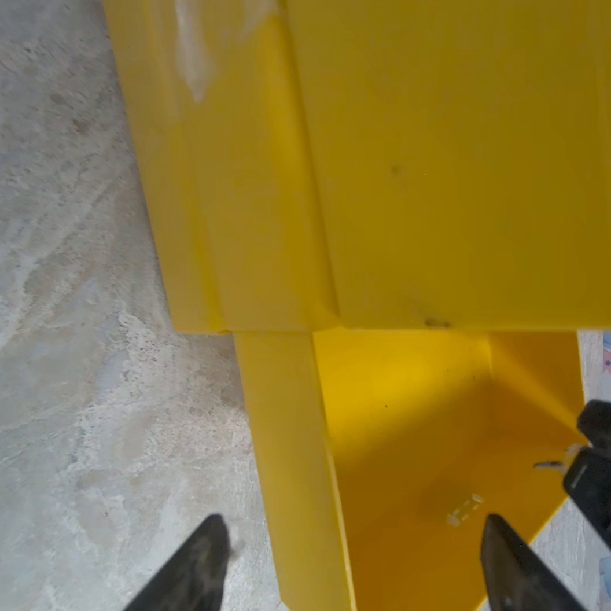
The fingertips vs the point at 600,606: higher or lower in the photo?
Higher.
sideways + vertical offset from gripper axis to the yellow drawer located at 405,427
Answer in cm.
Right: 3.0cm, then down: 8.4cm.
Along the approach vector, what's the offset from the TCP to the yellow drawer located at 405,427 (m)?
0.123m.
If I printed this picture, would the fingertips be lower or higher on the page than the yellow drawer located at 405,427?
Lower.
